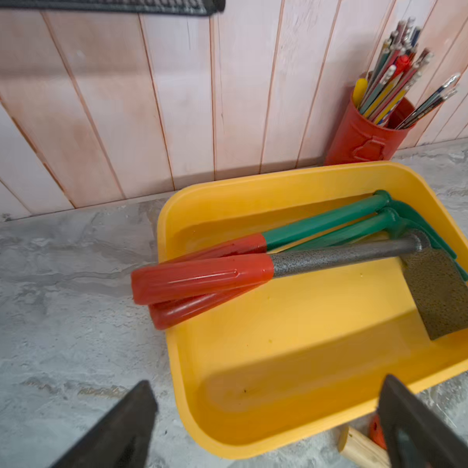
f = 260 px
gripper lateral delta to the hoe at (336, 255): Right: 71 mm
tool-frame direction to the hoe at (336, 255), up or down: Down
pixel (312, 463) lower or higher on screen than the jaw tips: Lower
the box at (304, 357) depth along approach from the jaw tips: 143 mm
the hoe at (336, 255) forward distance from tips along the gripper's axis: 170 mm
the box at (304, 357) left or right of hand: Right
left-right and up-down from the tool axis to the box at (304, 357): Right: 42 mm; down: 154 mm
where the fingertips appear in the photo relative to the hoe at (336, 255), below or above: Below
